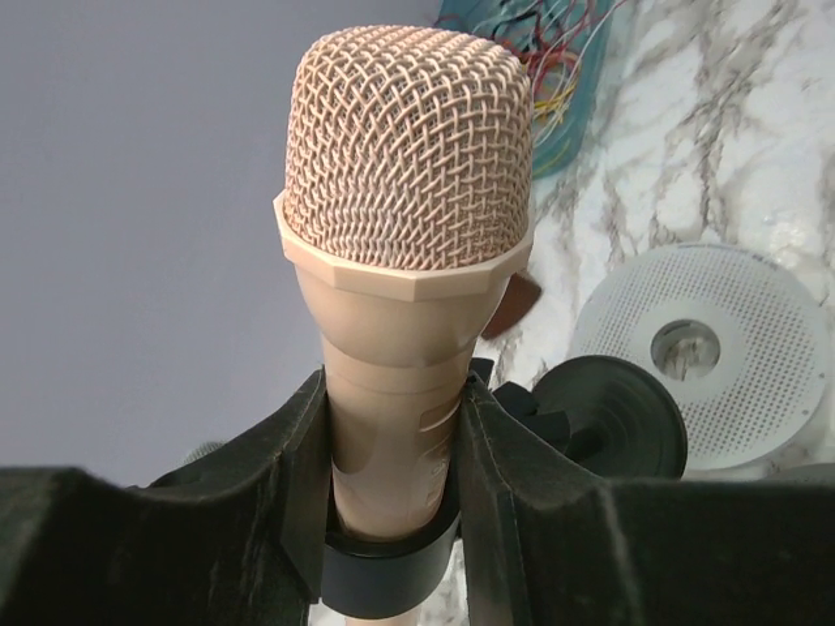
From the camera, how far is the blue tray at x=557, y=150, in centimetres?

60.8 centimetres

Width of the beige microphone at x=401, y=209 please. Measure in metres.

0.035 metres

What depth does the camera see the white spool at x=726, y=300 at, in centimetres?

43.0 centimetres

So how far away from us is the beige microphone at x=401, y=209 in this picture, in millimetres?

74 millimetres

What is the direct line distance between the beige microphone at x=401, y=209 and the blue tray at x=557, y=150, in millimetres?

588 millimetres

